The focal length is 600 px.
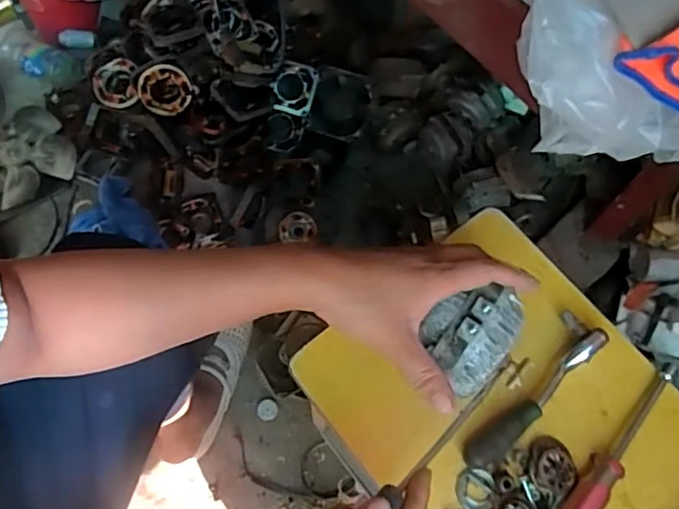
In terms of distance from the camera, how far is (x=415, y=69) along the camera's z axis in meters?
1.039

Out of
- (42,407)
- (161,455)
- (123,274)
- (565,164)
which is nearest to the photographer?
(123,274)

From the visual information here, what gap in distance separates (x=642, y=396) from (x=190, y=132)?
728 mm

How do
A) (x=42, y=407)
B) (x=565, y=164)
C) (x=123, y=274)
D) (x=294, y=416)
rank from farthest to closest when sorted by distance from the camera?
(x=565, y=164), (x=294, y=416), (x=42, y=407), (x=123, y=274)

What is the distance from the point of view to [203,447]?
34.19 inches

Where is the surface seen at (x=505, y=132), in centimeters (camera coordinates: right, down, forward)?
(27.1, -19.9, 100.0)

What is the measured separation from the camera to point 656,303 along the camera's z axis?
87.7cm

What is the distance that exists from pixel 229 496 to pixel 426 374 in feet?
1.870

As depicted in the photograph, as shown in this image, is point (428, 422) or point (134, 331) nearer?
point (134, 331)

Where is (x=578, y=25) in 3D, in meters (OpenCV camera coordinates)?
(0.123, -0.118, 0.317)

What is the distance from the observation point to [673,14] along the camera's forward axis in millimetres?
310

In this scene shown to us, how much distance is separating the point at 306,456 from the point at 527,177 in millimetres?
546

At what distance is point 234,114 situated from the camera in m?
0.947

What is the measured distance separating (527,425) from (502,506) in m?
0.062

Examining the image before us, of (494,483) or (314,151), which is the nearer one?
(494,483)

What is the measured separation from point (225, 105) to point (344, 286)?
0.640m

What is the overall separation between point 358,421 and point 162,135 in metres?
0.597

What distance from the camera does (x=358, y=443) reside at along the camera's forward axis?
47.5 cm

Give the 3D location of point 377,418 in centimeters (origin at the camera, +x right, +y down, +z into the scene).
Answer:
(3.0, 13.1, 48.3)

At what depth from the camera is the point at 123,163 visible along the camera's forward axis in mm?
1013

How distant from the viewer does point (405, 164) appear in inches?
41.02

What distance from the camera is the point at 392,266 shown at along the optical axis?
16.01 inches

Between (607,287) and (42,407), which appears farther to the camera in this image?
(607,287)
